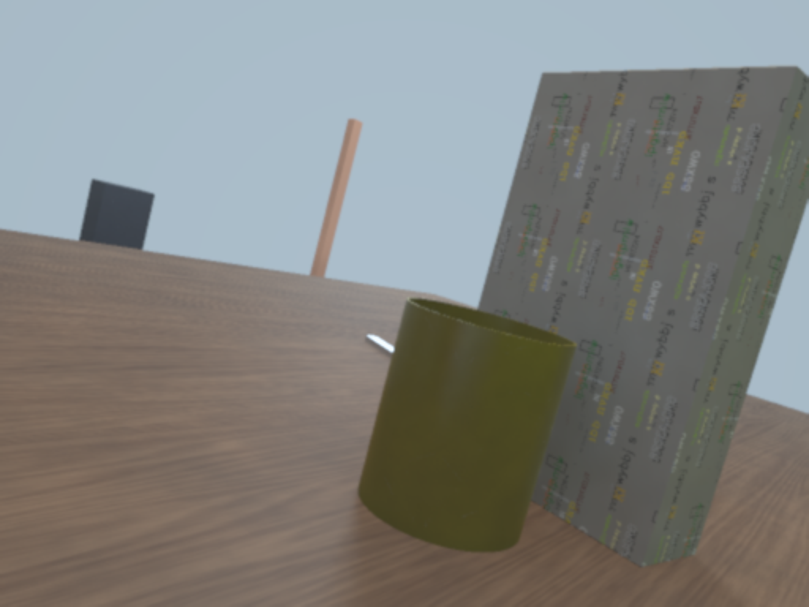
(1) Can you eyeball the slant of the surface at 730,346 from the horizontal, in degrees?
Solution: 90 degrees
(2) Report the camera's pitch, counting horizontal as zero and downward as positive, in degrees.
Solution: 6 degrees
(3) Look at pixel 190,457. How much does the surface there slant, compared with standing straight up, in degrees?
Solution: 90 degrees
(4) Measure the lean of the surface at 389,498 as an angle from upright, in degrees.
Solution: 0 degrees
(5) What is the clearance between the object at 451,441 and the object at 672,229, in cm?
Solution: 3.1 cm
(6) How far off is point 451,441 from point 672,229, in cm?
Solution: 16.3 cm
